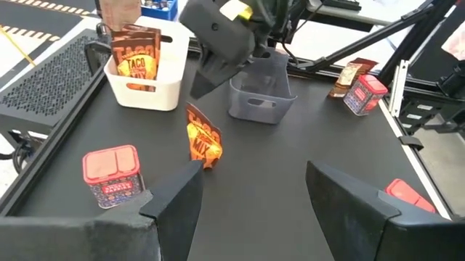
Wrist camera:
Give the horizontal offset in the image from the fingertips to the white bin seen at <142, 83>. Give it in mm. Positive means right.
-179
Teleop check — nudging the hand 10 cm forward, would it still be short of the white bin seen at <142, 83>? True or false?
true
